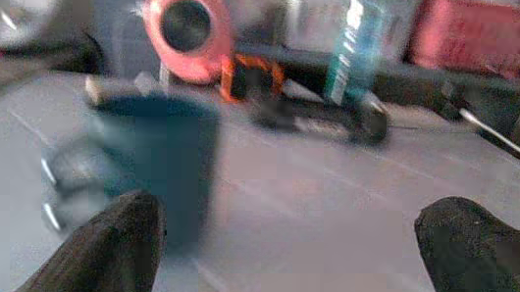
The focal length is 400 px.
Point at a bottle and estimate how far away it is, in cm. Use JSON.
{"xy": [357, 48], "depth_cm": 63.2}
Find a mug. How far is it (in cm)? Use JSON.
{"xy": [135, 160], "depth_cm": 22.0}
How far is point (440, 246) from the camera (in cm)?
8.9
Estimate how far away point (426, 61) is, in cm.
71.9
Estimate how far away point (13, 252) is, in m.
0.24
